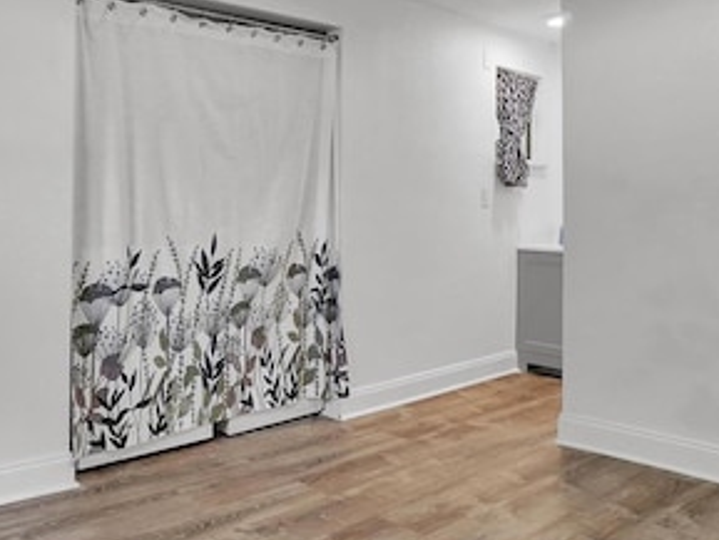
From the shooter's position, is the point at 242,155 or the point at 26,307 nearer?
the point at 26,307

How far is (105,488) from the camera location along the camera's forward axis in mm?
2870

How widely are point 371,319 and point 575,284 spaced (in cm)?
105

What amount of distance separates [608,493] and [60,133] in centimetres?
261

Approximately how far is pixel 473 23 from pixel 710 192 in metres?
1.97

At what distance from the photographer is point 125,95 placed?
9.98 ft

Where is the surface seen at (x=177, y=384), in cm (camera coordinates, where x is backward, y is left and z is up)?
(-331, 85, -52)

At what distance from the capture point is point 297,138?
378cm

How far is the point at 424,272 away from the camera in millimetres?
4504

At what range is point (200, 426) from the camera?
11.4 ft

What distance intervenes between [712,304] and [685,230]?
33 centimetres

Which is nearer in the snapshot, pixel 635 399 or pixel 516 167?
pixel 635 399

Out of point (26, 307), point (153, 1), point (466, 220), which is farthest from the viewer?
point (466, 220)

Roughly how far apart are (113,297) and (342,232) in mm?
1352

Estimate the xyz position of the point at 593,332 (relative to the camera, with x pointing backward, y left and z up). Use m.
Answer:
(-3.76, -1.05, -0.28)

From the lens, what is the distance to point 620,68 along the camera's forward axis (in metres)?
3.59

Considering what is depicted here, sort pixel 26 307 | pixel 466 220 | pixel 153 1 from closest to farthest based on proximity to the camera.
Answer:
pixel 26 307
pixel 153 1
pixel 466 220

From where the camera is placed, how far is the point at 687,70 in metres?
3.43

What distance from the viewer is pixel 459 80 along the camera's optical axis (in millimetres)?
4685

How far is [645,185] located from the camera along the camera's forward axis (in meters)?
3.58

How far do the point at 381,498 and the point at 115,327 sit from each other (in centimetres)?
130

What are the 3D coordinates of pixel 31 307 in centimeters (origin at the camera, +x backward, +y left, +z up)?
(-268, 128, -15)

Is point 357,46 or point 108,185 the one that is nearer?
point 108,185
